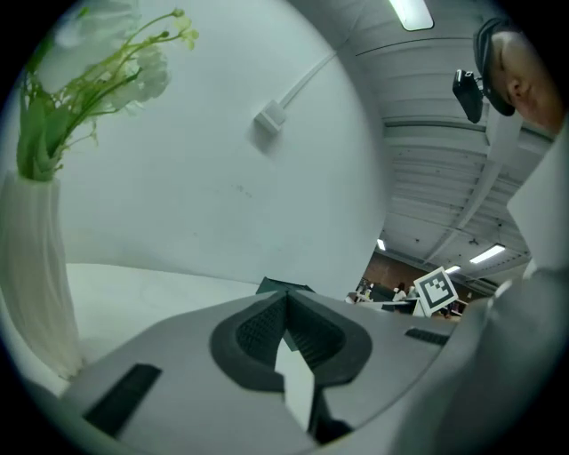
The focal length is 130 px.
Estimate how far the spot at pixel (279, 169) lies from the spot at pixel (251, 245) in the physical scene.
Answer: Best guess: 306 millimetres.
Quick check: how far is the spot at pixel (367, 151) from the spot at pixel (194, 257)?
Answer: Approximately 1296 millimetres.
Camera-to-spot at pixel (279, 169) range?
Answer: 478 millimetres, roughly.
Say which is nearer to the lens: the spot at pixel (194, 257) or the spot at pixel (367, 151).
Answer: The spot at pixel (194, 257), by the look of it.
